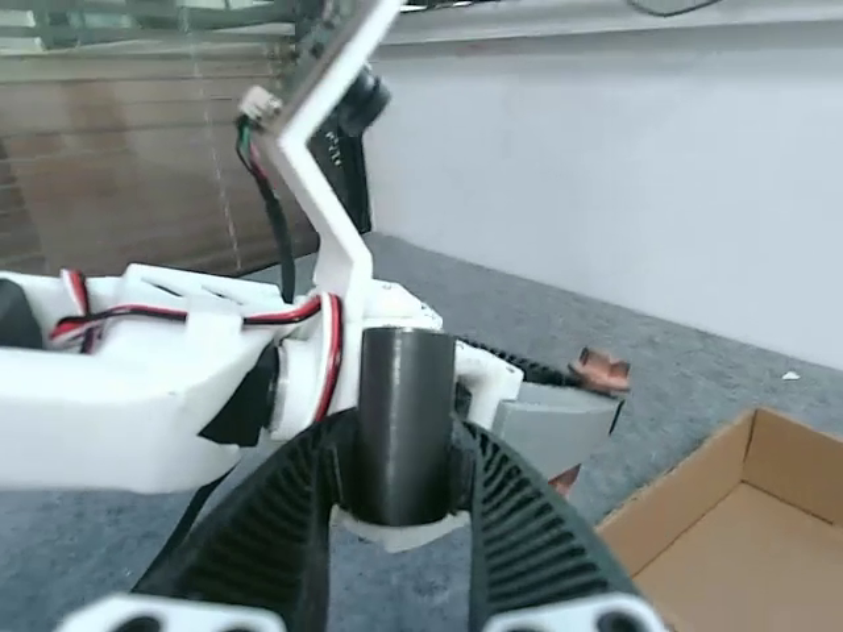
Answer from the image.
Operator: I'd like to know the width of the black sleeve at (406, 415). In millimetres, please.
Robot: 18 mm
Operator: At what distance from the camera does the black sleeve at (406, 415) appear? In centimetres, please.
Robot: 11.3 cm
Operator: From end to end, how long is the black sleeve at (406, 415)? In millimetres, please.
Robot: 37 mm
